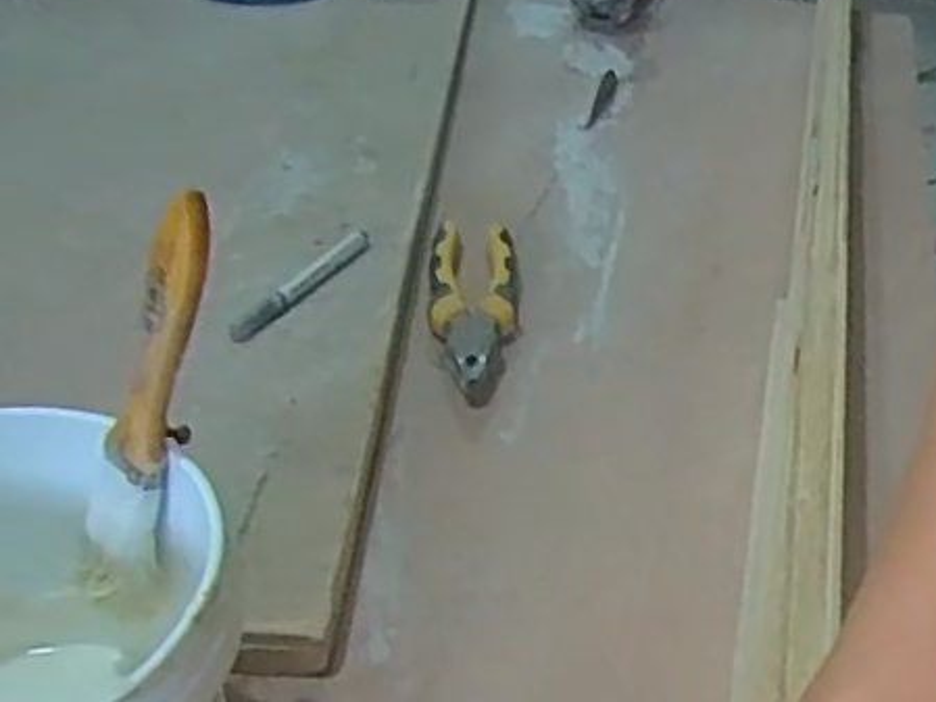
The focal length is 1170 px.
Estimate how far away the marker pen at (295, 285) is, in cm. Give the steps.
Edges: (230, 338), (368, 235)
True size parallel to the image plane ≈ 10.4 cm
Size in the image = √((368 - 230)² + (338 - 235)²) = 172 px
Distance from the camera = focal length · true size / size in the image = 1170 · 10.4 / 172 = 70.7 cm
